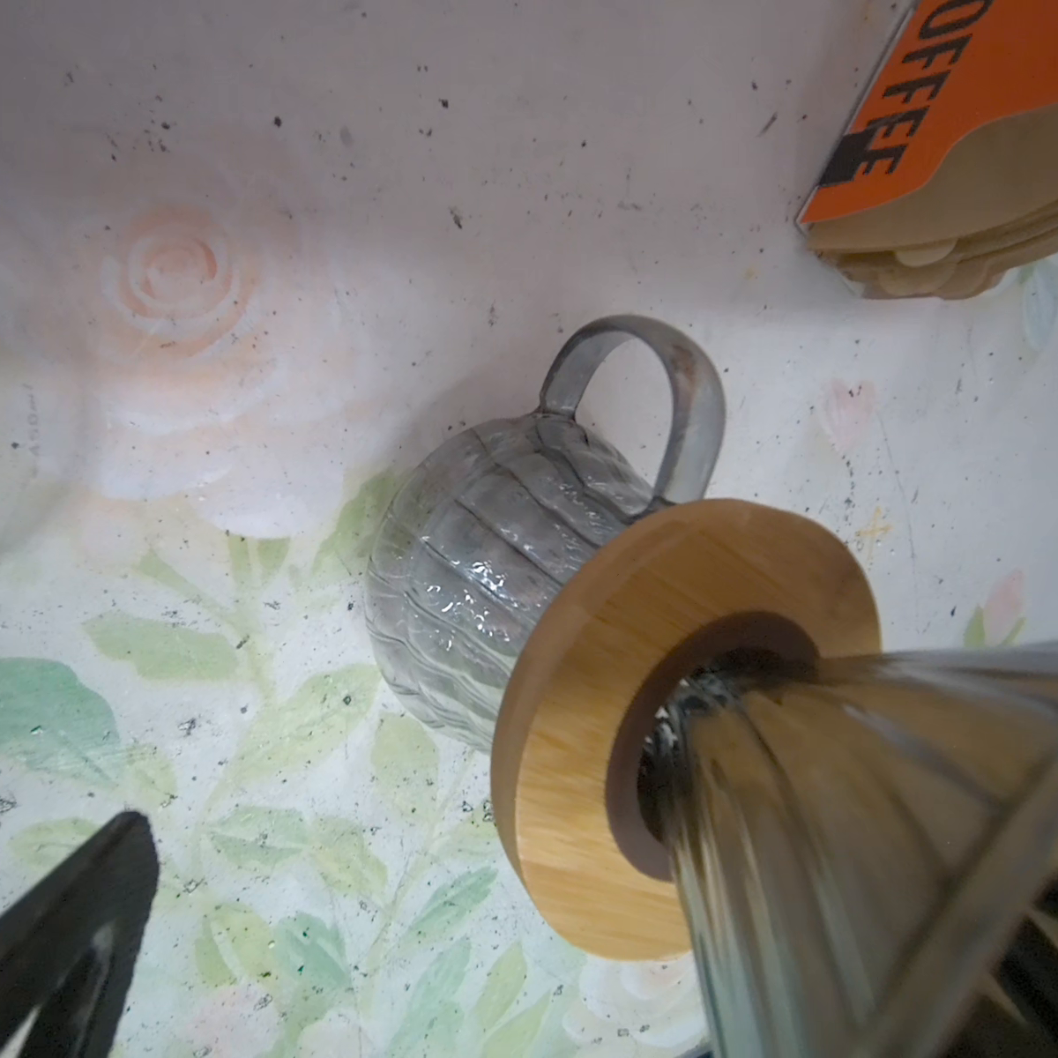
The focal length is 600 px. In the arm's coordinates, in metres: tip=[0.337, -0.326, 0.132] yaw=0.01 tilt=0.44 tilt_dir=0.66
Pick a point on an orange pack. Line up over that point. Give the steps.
Orange pack: pixel (1042, 137)
Where the gripper would land: (315, 598)
Error right in the picture ≈ 0.231 m
Error up in the picture ≈ 0.143 m
Picture right, in the arm's axes = (cos(yaw), sin(yaw)) = (cos(0.01), sin(0.01)) = (1.000, 0.010)
Picture up, in the arm's axes = (-sin(yaw), cos(yaw)) = (-0.010, 1.000)
Move = error right × picture right + error up × picture up = 0.231 × (1.000, 0.010) + 0.143 × (-0.010, 1.000) = (0.230, 0.145) m
New position = tip + move = (0.337, -0.326) + (0.230, 0.145) = (0.567, -0.181) m
Length of the move = √(0.230² + 0.145²) = 0.272 m
Lined up before moving (within 0.02 m)? 0.272 ≥ 0.02, so no
